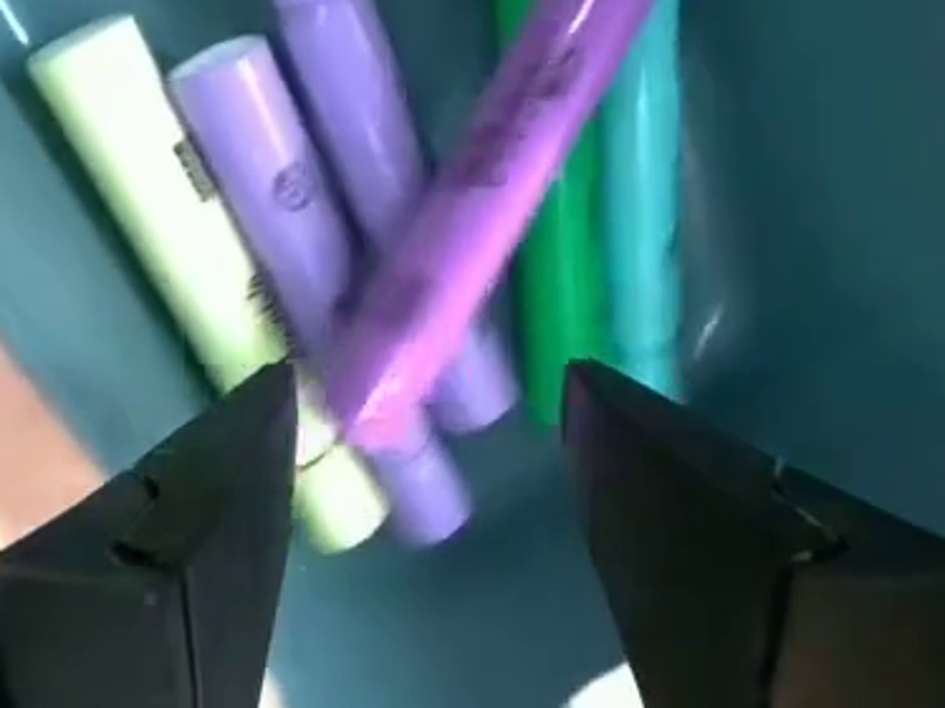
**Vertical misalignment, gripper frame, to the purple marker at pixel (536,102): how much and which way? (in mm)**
up: 31 millimetres

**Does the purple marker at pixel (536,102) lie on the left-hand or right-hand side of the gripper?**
right

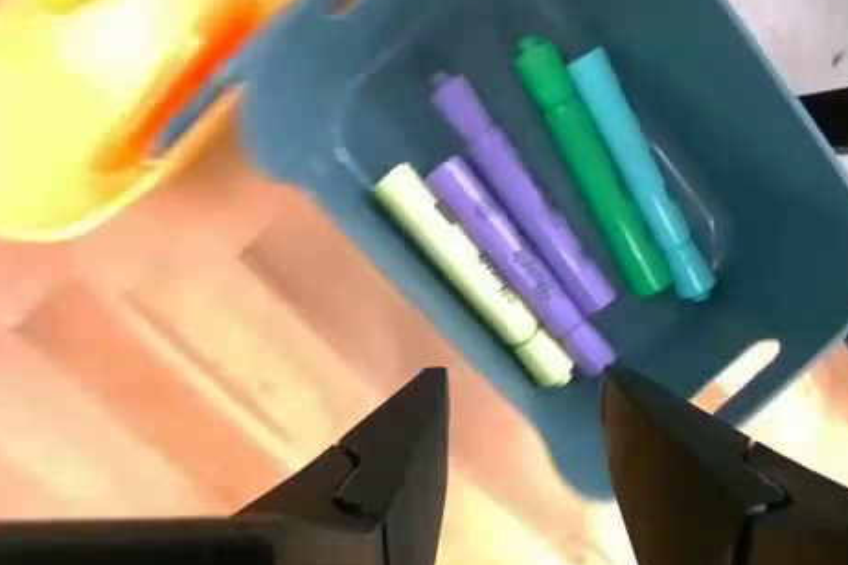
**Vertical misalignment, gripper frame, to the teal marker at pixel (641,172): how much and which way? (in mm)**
up: 13 millimetres

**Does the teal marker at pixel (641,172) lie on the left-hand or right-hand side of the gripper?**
right

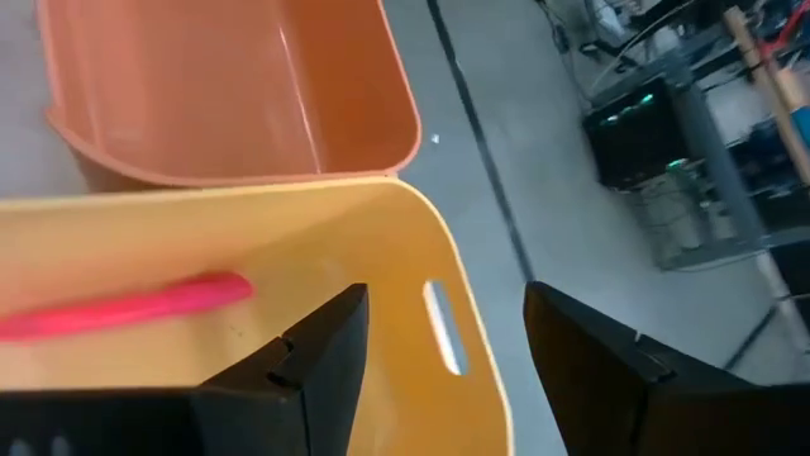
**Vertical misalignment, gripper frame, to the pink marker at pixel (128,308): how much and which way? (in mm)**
down: 33 millimetres

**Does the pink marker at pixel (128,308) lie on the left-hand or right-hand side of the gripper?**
left

